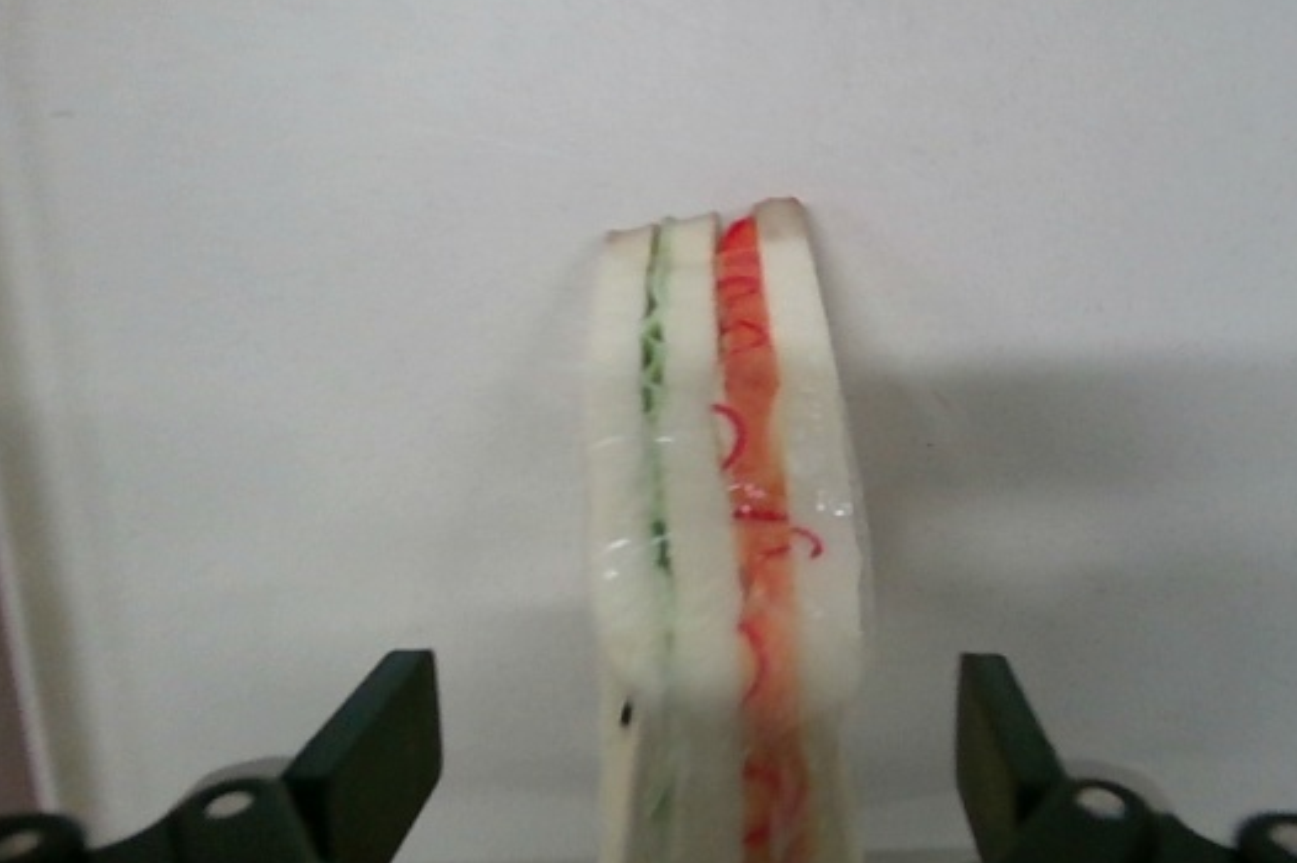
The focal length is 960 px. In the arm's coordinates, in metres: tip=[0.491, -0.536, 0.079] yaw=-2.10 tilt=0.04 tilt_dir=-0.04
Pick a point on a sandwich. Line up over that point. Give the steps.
Sandwich: at (721, 479)
Going straight down, the gripper lands at: (705, 674)
Gap right in the picture ≈ 0.003 m
Gap up in the picture ≈ 0.032 m
Picture right, in the arm's axes = (cos(yaw), sin(yaw)) = (cos(-2.10), sin(-2.10)) = (-0.505, -0.863)
Picture up, in the arm's axes = (-sin(yaw), cos(yaw)) = (0.863, -0.505)
Move = gap right · picture right + gap up · picture up = 0.003 · (-0.505, -0.863) + 0.032 · (0.863, -0.505) = (0.026, -0.019) m
Target = tip + move = (0.491, -0.536) + (0.026, -0.019) = (0.517, -0.555) m
Distance to move = √(0.026² + (-0.019)²) = 0.032 m
Already lined up (within 0.02 m)? 0.032 ≥ 0.02, so no
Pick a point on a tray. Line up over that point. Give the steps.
Tray: at (1211, 134)
Going straight down, the gripper lands at: (705, 674)
Gap right in the picture ≈ 0.113 m
Gap up in the picture ≈ 0.098 m
Picture right, in the arm's axes = (cos(yaw), sin(yaw)) = (cos(-2.10), sin(-2.10)) = (-0.505, -0.863)
Picture up, in the arm's axes = (-sin(yaw), cos(yaw)) = (0.863, -0.505)
Move = gap right · picture right + gap up · picture up = 0.113 · (-0.505, -0.863) + 0.098 · (0.863, -0.505) = (0.028, -0.147) m
Target = tip + move = (0.491, -0.536) + (0.028, -0.147) = (0.519, -0.683) m
Distance to move = √(0.028² + (-0.147)²) = 0.150 m
Already lined up (within 0.02 m)? 0.150 ≥ 0.02, so no
